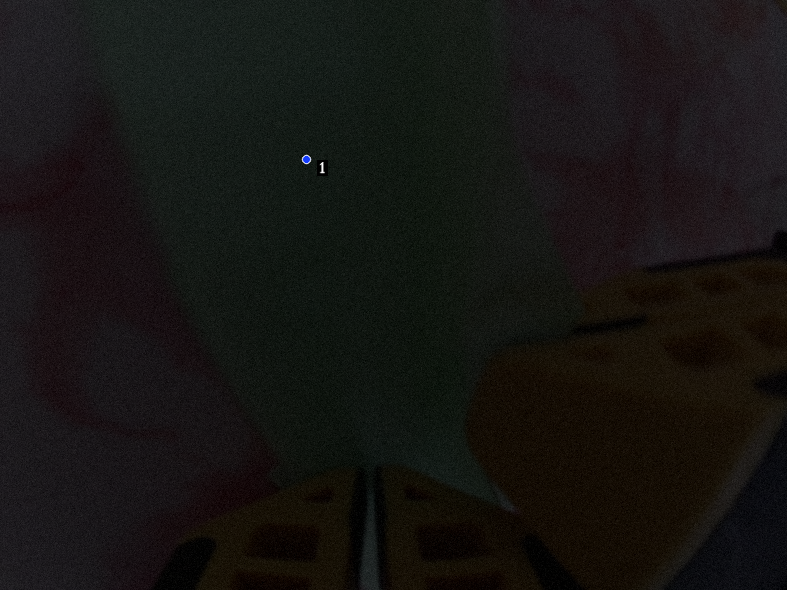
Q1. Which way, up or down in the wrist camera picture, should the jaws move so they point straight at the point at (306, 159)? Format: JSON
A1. {"value": "up"}

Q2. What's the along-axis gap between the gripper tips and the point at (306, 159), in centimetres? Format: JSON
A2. {"value_cm": 1.7}

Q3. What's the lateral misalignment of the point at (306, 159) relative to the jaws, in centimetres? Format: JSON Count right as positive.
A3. {"right_cm": -0.4}

